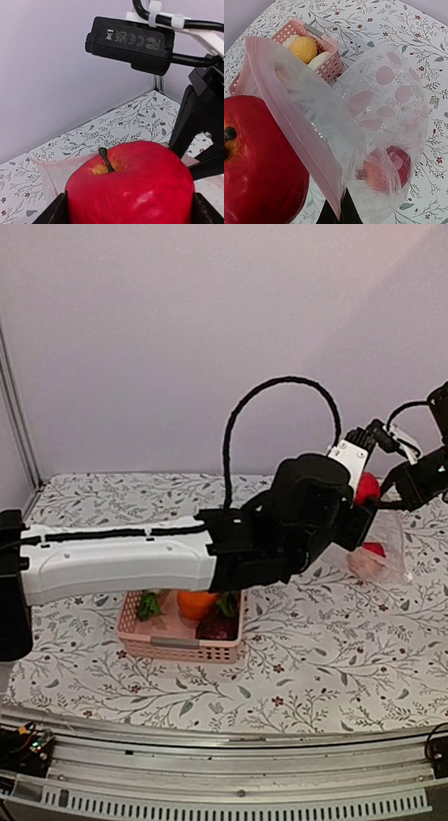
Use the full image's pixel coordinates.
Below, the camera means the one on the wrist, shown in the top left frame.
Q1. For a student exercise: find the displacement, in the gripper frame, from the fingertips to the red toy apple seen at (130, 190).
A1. 0.0 centimetres to the right; 2.3 centimetres up; 0.9 centimetres back

